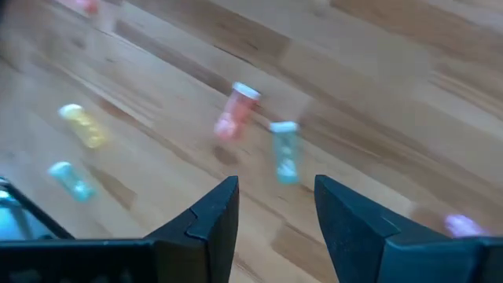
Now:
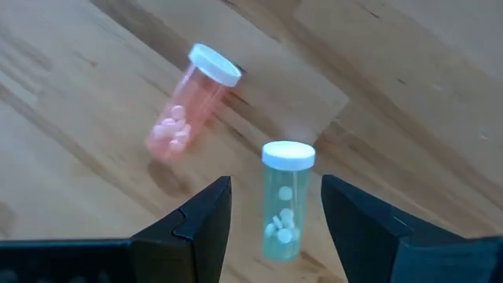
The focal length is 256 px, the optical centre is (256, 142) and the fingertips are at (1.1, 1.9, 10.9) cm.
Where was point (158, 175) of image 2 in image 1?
[219, 154]
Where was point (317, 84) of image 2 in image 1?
[297, 94]
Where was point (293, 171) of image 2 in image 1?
[288, 135]
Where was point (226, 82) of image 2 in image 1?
[252, 98]
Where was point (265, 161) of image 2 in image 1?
[273, 130]
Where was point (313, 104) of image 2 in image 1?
[296, 103]
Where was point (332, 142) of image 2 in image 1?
[308, 121]
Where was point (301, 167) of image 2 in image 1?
[291, 130]
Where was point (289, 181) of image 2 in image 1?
[287, 141]
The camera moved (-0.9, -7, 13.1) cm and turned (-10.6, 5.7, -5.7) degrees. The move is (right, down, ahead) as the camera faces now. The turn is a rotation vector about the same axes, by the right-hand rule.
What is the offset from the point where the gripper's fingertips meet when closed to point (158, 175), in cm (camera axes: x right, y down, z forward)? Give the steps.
Match in image 1: (219, 154)
Lens distortion: small
With the camera's turn undone = (219, 154) rotated by (10.6, -5.7, 5.7) degrees = (193, 101)
Disparity in y = 101 - 175 = -74 px
Pixels from centre = 101 - 142 = -41 px
Depth = (focal length · move down - pixels from centre · move ahead) / disparity = (256 · (-7) - (-41) · 13.1) / (-74) = (-1792 - (-537.1)) / (-74) = -1254.9 / (-74) = 17.0 cm
Right of the camera = (x - centre x) · depth / focal length = (158 - 256) · 17.0 / 256 = -6.5 cm
Down from the camera = (y - centre y) · depth / focal length = (175 - 142) · 17.0 / 256 = 2.2 cm
Offset = (right, down, depth) - fingertips = (-6.5, 2.2, 17.0) - (1.1, 1.9, 10.9) = (-7.6, 0.3, 6.1) cm
Between the fingers? no
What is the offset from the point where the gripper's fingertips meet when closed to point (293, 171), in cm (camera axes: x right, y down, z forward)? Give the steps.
Match in image 1: (288, 135)
Lens distortion: small
With the camera's turn undone = (288, 135) rotated by (10.6, -5.7, 5.7) degrees = (266, 89)
Disparity in y = 89 - 171 = -82 px
Pixels from centre = 89 - 142 = -53 px
Depth = (focal length · move down - pixels from centre · move ahead) / disparity = (256 · (-7) - (-53) · 13.1) / (-82) = (-1792 - (-694.3)) / (-82) = -1097.7 / (-82) = 13.4 cm
Right of the camera = (x - centre x) · depth / focal length = (293 - 256) · 13.4 / 256 = 1.9 cm
Down from the camera = (y - centre y) · depth / focal length = (171 - 142) · 13.4 / 256 = 1.5 cm
Offset = (right, down, depth) - fingertips = (1.9, 1.5, 13.4) - (1.1, 1.9, 10.9) = (0.8, -0.4, 2.5) cm
Between the fingers? no
